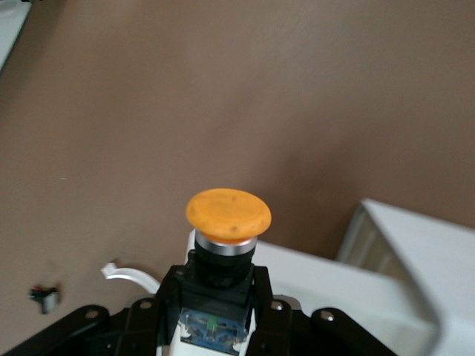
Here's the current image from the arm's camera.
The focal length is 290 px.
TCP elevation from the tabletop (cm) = 33.6
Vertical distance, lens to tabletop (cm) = 47.1
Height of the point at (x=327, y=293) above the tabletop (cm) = 27.2
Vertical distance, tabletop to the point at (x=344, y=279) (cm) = 24.6
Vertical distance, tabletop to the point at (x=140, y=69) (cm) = 0.0
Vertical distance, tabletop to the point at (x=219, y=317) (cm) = 36.6
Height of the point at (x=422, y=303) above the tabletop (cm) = 25.5
